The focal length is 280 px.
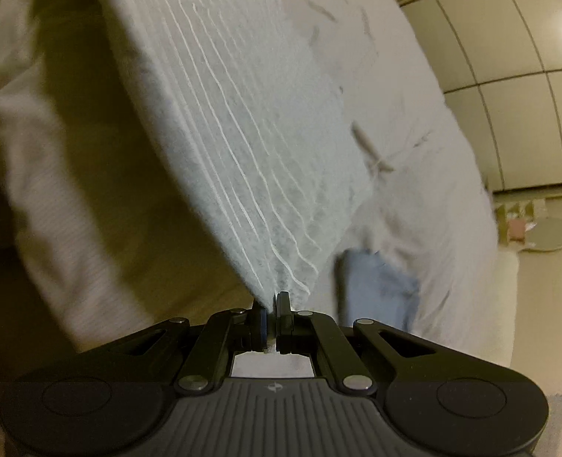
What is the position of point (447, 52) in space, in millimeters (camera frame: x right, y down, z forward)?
(1037, -1127, 1254)

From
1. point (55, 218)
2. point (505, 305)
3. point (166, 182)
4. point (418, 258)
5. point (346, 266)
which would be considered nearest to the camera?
point (55, 218)

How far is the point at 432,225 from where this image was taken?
45.9 centimetres

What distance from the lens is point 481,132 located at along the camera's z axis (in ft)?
4.613

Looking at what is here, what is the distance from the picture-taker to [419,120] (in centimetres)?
62.5

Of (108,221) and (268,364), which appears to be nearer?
(108,221)

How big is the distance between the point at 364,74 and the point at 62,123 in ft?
1.575

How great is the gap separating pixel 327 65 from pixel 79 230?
0.377m

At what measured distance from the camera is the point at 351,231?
0.322m

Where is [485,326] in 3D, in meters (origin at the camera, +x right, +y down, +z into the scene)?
(0.672, 0.310, 0.684)

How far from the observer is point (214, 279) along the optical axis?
189 millimetres

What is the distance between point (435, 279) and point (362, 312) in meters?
0.246

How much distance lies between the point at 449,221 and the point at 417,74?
1.821 feet

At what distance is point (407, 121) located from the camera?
1.821 feet

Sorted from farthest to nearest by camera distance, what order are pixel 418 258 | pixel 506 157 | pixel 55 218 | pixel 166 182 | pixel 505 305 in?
pixel 506 157
pixel 505 305
pixel 418 258
pixel 166 182
pixel 55 218

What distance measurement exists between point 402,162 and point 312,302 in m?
0.353

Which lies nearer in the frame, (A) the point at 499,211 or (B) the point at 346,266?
(B) the point at 346,266

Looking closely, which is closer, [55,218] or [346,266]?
[55,218]

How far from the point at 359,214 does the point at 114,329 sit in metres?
0.300

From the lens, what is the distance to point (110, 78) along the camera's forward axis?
14.5 cm

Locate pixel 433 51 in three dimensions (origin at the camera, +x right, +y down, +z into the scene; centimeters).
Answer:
(96.8, -115.2, 130.9)

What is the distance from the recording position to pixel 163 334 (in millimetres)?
79

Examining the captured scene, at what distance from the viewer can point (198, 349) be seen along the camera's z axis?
6.9cm
